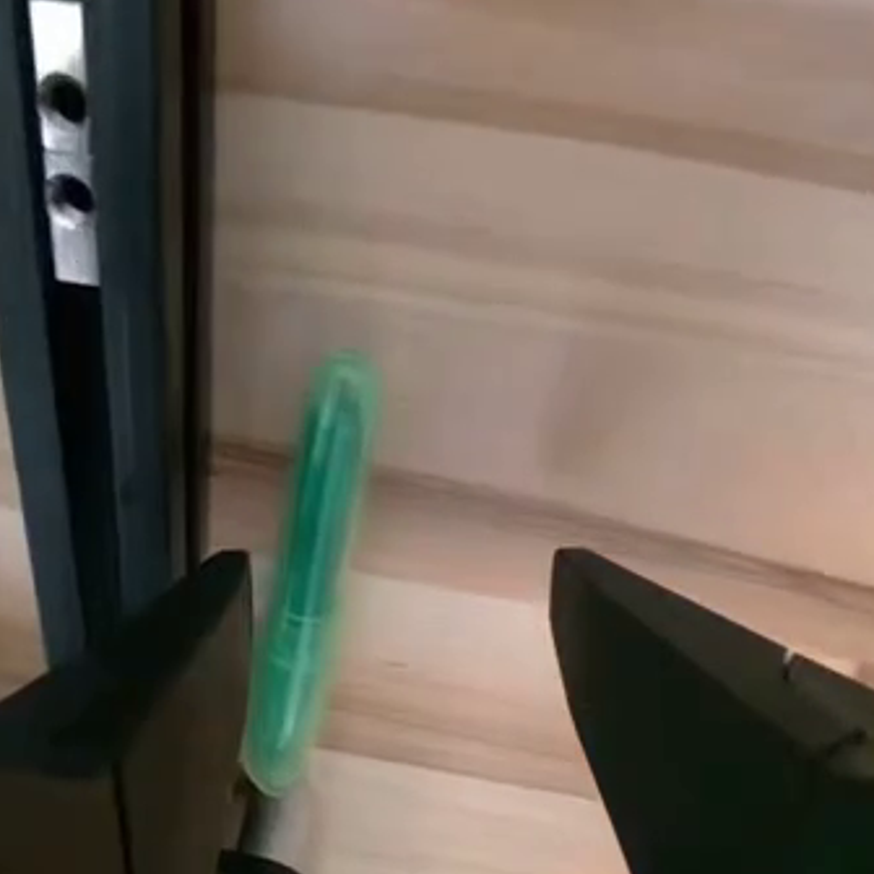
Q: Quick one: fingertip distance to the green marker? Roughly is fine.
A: 19 mm
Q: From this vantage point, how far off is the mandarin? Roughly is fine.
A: not in this picture
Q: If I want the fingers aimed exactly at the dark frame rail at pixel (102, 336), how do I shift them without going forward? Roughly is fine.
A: left 37 mm, then up 34 mm
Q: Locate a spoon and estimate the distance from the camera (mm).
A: not visible
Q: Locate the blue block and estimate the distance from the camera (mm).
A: not in frame
